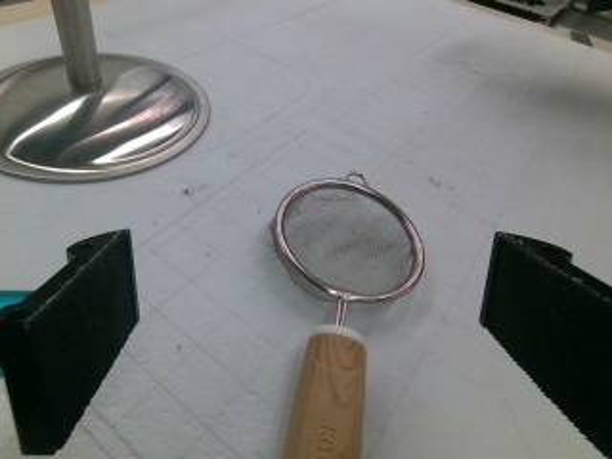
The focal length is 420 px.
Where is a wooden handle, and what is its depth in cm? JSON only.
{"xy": [326, 433], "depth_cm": 12.2}
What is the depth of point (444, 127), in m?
0.297
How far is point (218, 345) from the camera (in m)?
0.159
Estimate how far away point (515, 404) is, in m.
0.156
